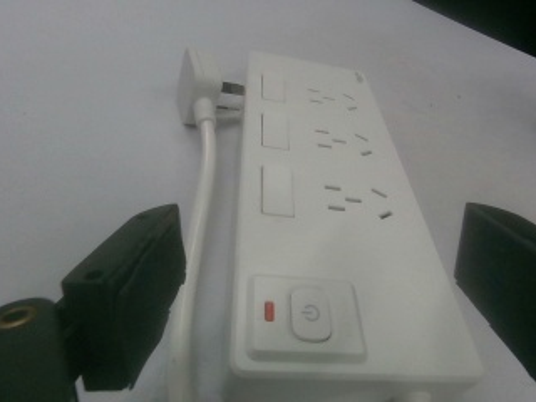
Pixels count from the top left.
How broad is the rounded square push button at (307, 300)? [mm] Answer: 13
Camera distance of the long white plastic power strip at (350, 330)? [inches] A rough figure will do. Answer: 5
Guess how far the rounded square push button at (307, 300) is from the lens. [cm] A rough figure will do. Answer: 12
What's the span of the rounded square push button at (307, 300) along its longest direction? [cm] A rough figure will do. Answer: 2
